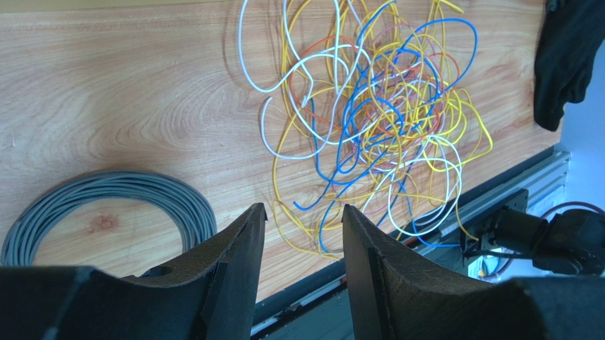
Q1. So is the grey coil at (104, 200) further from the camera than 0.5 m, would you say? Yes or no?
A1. No.

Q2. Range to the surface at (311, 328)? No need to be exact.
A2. 0.33 m.

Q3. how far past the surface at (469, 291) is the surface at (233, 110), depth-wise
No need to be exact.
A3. 0.19 m.

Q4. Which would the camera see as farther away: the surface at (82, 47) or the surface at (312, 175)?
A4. The surface at (312, 175).

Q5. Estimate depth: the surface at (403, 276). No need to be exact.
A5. 0.07 m.

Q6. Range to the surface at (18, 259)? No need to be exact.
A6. 0.17 m.

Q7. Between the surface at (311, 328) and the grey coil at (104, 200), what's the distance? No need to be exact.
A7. 0.24 m.

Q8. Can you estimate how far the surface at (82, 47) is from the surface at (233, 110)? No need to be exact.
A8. 0.09 m.

